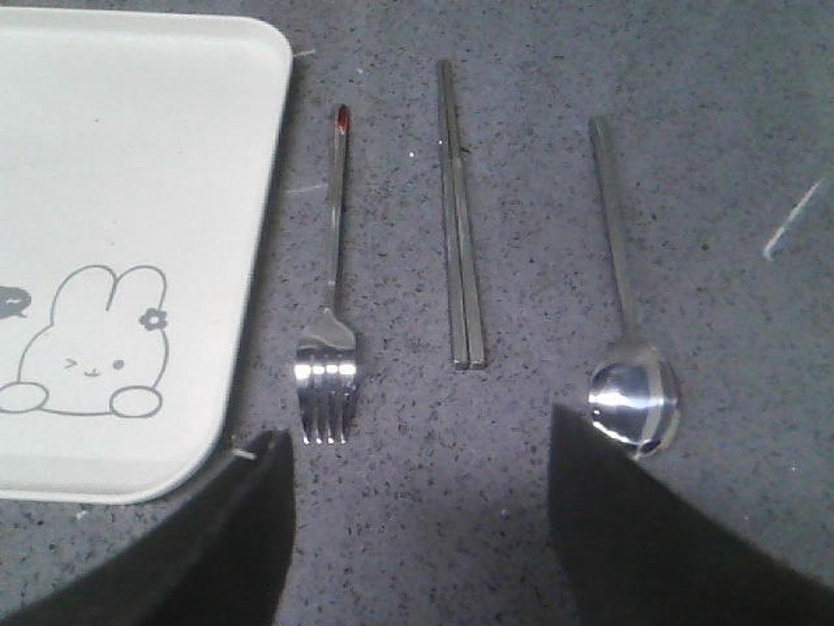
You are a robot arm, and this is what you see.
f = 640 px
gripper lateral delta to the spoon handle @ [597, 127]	4 inches right.
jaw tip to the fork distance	6 inches.
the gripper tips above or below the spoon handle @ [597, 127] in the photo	Below.
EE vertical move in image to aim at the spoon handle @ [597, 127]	Up.
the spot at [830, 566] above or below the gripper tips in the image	Below.
